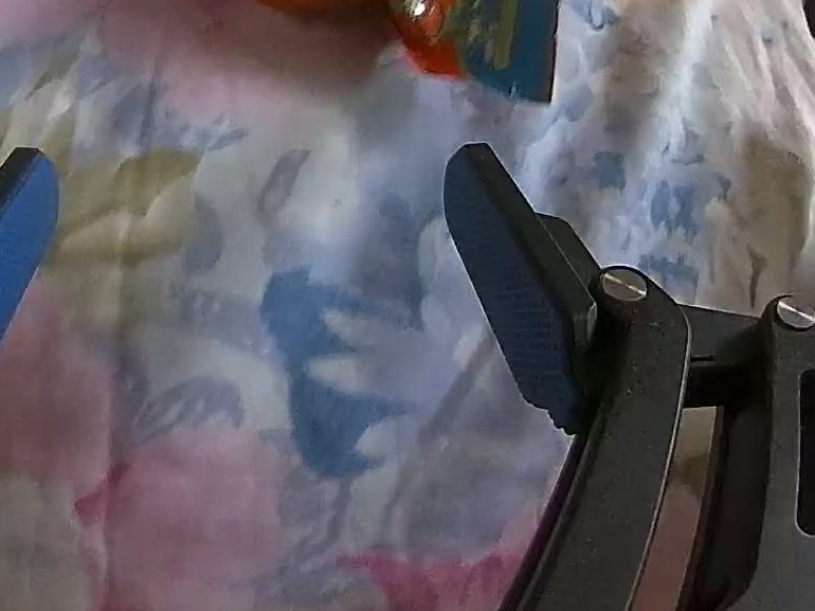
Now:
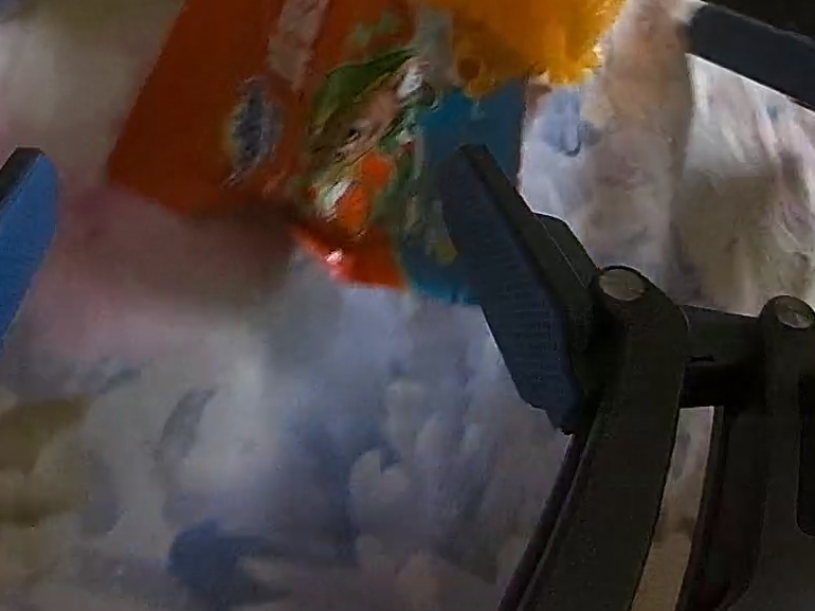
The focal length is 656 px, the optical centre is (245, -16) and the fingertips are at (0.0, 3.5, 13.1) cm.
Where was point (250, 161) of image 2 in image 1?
out of view
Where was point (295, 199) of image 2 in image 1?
out of view
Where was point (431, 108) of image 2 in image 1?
out of view
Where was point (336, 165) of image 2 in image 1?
out of view
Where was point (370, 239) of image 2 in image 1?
[441, 47]
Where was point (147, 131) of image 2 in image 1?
out of view
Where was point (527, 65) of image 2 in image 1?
out of view
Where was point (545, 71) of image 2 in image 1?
out of view
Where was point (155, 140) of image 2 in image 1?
out of view
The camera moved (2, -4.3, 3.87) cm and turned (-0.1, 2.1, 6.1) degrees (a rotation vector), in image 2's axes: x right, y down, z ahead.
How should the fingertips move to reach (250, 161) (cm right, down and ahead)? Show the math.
Match in image 1: out of view, so can't triangulate
Depth ≈ 13.1 cm
Right of the camera = (x - centre x) * depth / focal length = (250 - 245) * 13.1 / 656 = 0.1 cm
Down from the camera = (y - centre y) * depth / focal length = (161 - (-16)) * 13.1 / 656 = 3.5 cm
Offset = (right, down, depth) - fingertips = (0.1, 3.5, 13.1) - (0.0, 3.5, 13.1) = (0.1, 0.0, 0.0) cm
Between the fingers? yes
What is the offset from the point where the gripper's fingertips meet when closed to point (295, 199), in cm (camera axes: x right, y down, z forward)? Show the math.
Match in image 1: out of view, so can't triangulate
Depth ≈ 12.4 cm
Right of the camera = (x - centre x) * depth / focal length = (295 - 245) * 12.4 / 656 = 0.9 cm
Down from the camera = (y - centre y) * depth / focal length = (199 - (-16)) * 12.4 / 656 = 4.1 cm
Offset = (right, down, depth) - fingertips = (0.9, 4.1, 12.4) - (0.0, 3.5, 13.1) = (0.9, 0.6, -0.7) cm
Between the fingers? yes
